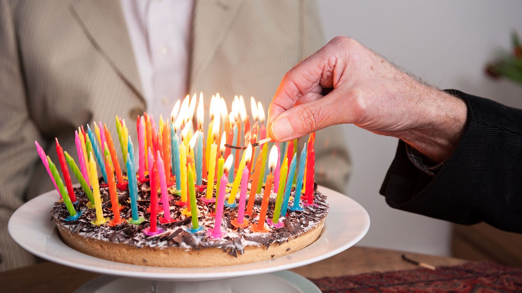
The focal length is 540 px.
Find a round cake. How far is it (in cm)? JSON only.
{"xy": [182, 235], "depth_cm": 40.3}
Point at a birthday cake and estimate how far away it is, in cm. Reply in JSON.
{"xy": [187, 191], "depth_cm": 44.6}
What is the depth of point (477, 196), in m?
0.58
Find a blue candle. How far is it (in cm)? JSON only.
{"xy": [133, 189], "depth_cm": 41.5}
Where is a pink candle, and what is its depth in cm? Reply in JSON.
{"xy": [221, 199], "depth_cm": 39.9}
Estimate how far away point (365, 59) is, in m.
0.49
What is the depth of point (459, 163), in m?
0.56
